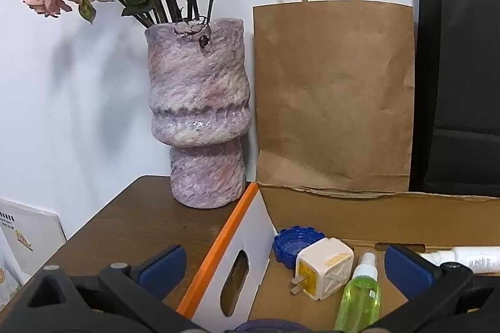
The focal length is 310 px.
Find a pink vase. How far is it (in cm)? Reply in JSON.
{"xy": [200, 91], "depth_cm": 33.1}
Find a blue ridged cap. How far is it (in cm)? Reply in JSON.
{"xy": [291, 240], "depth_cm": 30.9}
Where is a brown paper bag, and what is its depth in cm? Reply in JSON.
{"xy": [333, 63], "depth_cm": 35.8}
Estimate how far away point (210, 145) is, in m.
0.359
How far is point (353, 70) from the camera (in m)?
0.353
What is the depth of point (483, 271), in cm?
26.1
